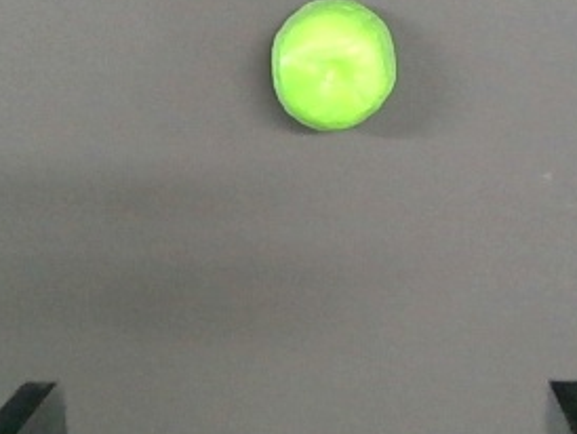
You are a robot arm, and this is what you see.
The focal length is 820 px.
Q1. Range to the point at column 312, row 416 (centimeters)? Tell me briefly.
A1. Close to 58.1 cm.

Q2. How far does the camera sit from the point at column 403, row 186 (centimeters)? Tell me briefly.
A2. The depth is 52.7 cm.

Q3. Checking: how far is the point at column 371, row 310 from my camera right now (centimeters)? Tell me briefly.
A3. The depth is 55.4 cm.

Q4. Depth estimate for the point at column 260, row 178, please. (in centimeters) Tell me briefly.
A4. Approximately 53.4 cm.

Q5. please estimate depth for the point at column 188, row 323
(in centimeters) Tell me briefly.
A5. About 56.8 cm.

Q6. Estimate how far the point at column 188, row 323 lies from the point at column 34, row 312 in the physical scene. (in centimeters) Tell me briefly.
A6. Around 10.5 cm, point to point.

